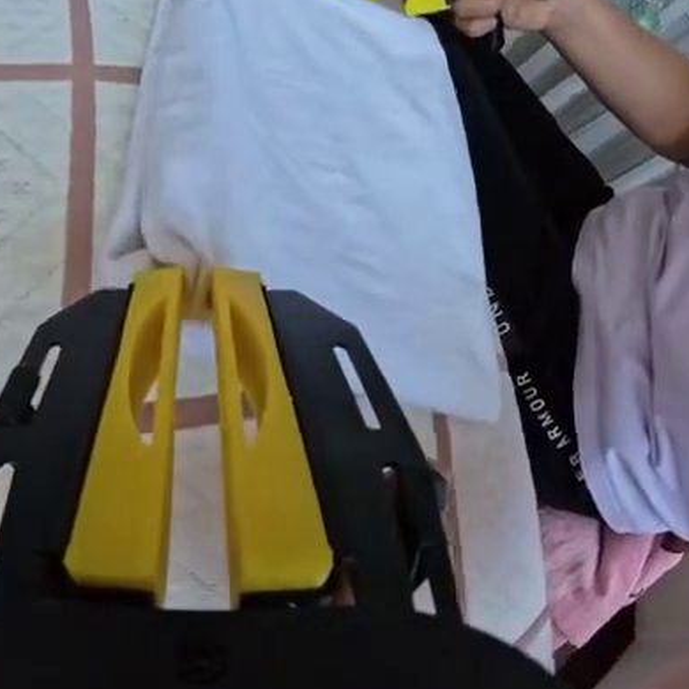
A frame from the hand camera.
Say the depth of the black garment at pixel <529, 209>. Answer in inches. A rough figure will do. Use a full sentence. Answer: The estimated depth of the black garment at pixel <529, 209> from the camera is 19 inches.
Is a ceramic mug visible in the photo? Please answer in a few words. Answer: No, no mug is visible.
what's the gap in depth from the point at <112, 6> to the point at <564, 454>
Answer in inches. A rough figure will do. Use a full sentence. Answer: The camera's distance to the point at <564, 454> is greater than its distance to the point at <112, 6> by 10 inches.
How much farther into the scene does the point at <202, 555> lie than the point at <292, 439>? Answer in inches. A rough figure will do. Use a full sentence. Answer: The point at <202, 555> is more remote from the camera than the point at <292, 439> by 4 inches.
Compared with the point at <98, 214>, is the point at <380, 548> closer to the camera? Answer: Yes.
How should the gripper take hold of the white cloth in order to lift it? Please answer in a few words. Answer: Pinch an edge or corner gently.
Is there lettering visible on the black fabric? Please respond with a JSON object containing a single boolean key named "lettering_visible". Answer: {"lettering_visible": true}
